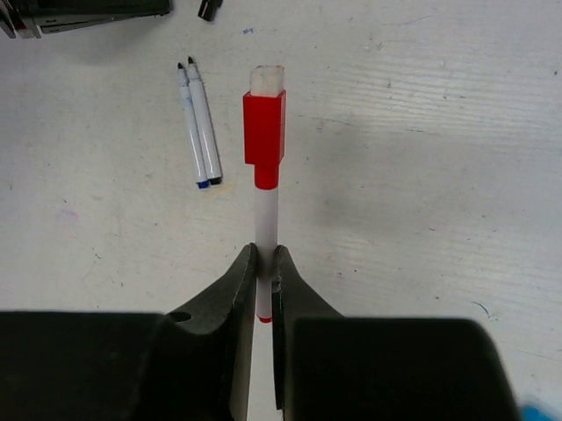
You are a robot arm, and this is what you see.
Longest visible extent of the red cap at (x=264, y=111) in cm? Digits only.

3.2

Tell me the width of the red cap at (x=264, y=111) in the real world. (in cm) Digits only.

1.3

How far away does the red cap at (x=264, y=111) sit from the point where this was shot in cm? Digits only.

10.9

